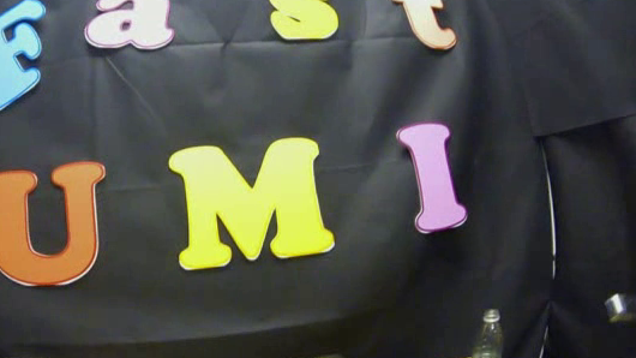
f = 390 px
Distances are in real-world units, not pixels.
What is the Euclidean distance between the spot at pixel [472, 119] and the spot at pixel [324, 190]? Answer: 47.0 centimeters
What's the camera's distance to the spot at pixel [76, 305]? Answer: 59.2 centimeters
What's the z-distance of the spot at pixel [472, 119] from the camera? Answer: 94.3 centimeters
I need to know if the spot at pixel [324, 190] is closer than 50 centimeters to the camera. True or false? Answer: False
